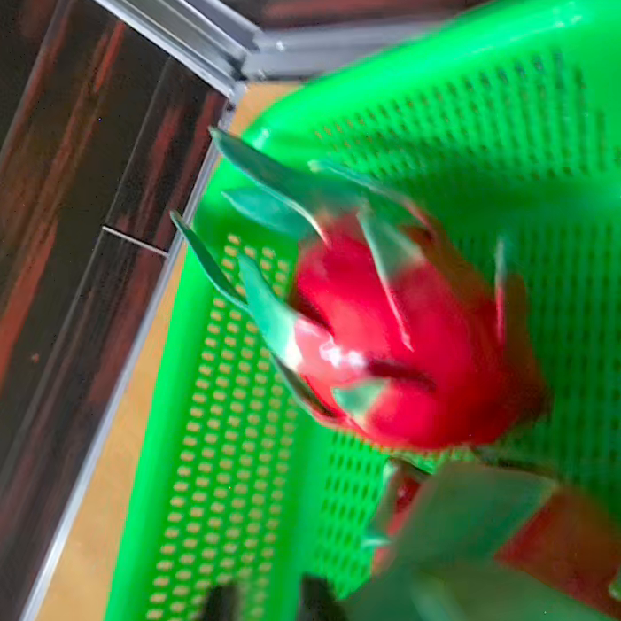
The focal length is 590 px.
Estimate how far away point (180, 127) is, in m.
0.61
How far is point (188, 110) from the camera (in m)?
0.61
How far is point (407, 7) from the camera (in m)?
0.40
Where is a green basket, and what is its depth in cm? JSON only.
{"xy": [598, 119], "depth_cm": 23.6}
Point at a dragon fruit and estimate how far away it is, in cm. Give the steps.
Location: (397, 340)
Opposite edges: (314, 416), (411, 201)
Size in pixels = sqrt((411 - 314)^2 + (416 - 201)^2) = 236 px
True size ≈ 9.7 cm
Depth = focal length * true size / size in pixels = 590 * 9.7 / 236 = 24.2 cm
